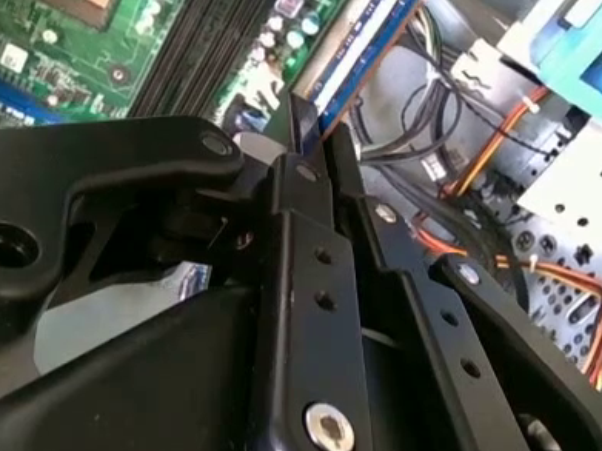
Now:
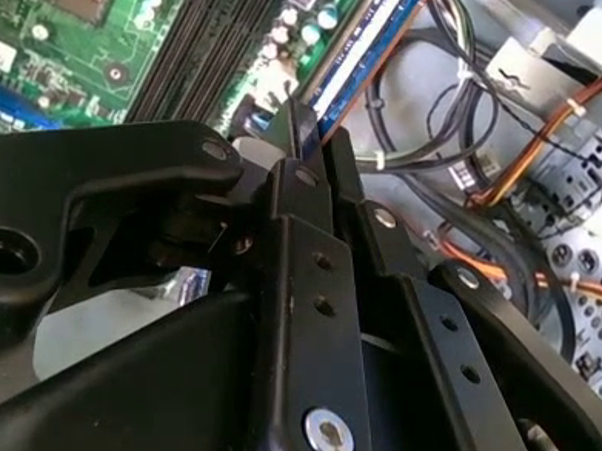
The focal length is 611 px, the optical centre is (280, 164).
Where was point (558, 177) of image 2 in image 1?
[524, 171]
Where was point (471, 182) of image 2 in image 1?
[442, 174]
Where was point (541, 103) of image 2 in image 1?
[500, 102]
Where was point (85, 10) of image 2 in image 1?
[91, 16]
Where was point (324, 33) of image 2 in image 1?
[307, 38]
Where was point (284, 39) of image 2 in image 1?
[271, 43]
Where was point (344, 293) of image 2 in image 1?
on the gripper
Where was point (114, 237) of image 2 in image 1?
on the gripper
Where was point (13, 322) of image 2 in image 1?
on the gripper
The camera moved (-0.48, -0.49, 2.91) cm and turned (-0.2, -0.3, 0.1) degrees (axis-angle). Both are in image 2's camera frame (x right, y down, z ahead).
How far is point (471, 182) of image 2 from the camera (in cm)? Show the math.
In image 1: (442, 174)
Lens distortion: small
With the camera's turn undone = (442, 174) rotated by (0.2, 0.3, -0.1) degrees = (445, 172)
Parallax in x = 445 - 471 = -26 px
Pixels from centre = 445 - 280 = 165 px
Depth = (focal length · move right - pixels from centre · move ahead) / parallax = (611 · (-0.48) - 165 · 2.91) / (-26) = (-293.28 - 480.15) / (-26) = -773.43 / (-26) = 29.7 cm
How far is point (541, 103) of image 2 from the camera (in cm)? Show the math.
In image 1: (500, 102)
Lens distortion: small
With the camera's turn undone = (500, 102) rotated by (0.2, 0.3, -0.1) degrees = (504, 99)
Parallax in x = 504 - 541 = -37 px
Pixels from centre = 504 - 280 = 224 px
Depth = (focal length · move right - pixels from centre · move ahead) / parallax = (611 · (-0.48) - 224 · 2.91) / (-37) = (-293.28 - 651.84) / (-37) = -945.12 / (-37) = 25.5 cm
